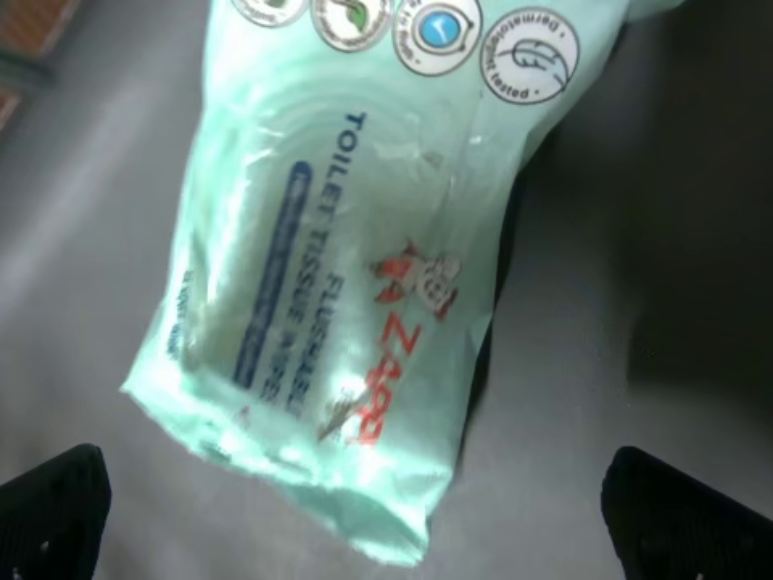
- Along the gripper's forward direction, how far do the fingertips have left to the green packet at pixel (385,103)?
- 1.9 cm ahead.
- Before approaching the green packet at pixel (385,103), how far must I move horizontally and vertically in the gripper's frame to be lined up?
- It's 0.6 cm right and 6.2 cm up.
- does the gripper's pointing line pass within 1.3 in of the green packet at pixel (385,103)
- no
